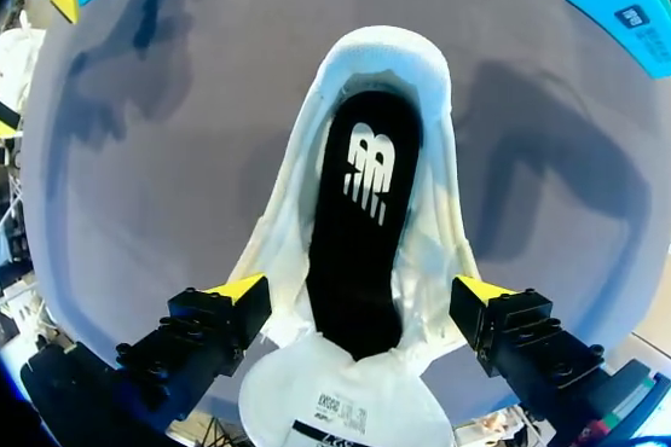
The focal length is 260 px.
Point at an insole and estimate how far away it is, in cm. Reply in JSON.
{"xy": [375, 134], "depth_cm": 14.8}
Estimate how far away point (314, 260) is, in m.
0.157
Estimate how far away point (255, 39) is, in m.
0.173
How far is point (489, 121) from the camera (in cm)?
19.8
